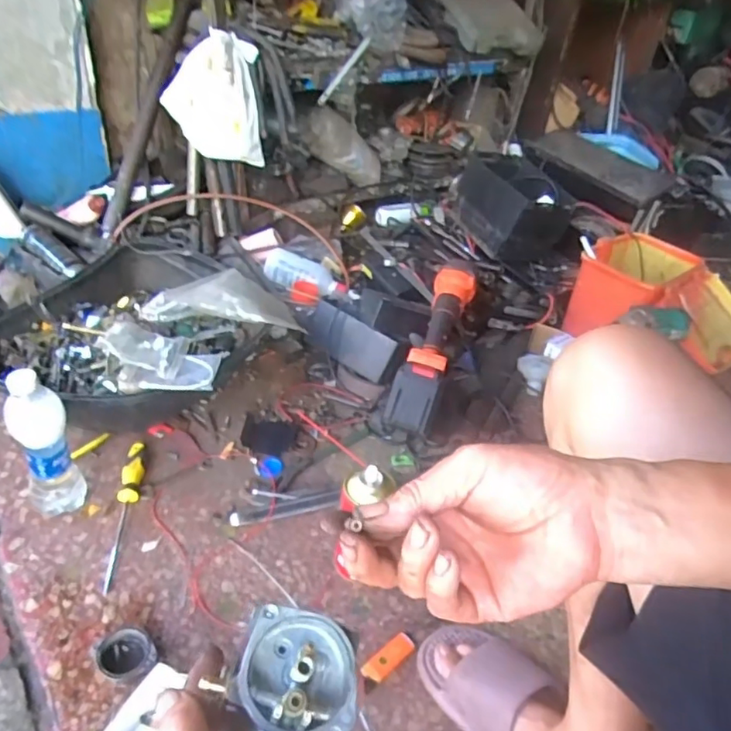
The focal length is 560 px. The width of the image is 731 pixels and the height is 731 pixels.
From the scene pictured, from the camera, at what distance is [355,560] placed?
27.3 cm

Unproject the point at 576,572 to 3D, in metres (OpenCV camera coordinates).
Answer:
(0.099, 0.097, 0.265)

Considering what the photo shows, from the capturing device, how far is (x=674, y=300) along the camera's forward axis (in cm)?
102.3

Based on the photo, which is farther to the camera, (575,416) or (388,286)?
(388,286)

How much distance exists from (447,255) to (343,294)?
0.907 ft

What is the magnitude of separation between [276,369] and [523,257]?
60.7 centimetres

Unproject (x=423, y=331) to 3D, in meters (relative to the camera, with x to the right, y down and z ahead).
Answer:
(0.106, -0.063, 1.033)

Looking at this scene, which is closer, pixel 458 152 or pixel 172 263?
pixel 172 263

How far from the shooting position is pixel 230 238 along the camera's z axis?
1.22 metres

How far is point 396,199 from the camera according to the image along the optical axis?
4.914ft

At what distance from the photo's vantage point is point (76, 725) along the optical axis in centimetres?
58.8

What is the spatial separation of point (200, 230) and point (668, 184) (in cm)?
96.9

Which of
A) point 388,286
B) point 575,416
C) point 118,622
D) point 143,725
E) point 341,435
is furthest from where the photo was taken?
point 388,286

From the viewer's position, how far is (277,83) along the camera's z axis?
43.52 inches

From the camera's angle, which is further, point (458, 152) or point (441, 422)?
point (458, 152)

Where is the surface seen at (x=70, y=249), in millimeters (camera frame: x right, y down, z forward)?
(-593, -233, 1134)

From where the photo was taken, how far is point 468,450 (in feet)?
0.92

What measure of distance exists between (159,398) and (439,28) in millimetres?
1158

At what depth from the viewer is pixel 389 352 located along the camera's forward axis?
102.4 centimetres

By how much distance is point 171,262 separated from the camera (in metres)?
1.08

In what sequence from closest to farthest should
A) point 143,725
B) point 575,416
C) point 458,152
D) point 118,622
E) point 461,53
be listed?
1. point 575,416
2. point 143,725
3. point 118,622
4. point 461,53
5. point 458,152

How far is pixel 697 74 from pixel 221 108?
1.57m

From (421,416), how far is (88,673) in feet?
1.73
